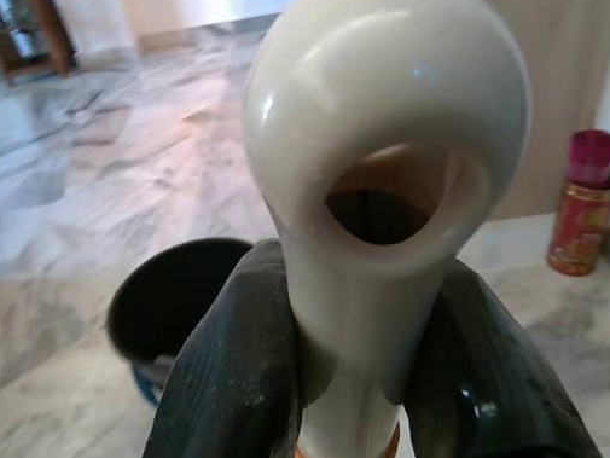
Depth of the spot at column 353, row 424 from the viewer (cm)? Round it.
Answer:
9cm
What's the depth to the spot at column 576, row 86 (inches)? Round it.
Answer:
38in
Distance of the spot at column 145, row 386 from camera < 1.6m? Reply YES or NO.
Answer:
YES
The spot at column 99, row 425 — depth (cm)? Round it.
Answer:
93cm
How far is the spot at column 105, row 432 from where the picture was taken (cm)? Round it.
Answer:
91cm
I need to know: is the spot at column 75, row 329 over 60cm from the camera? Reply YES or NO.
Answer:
YES
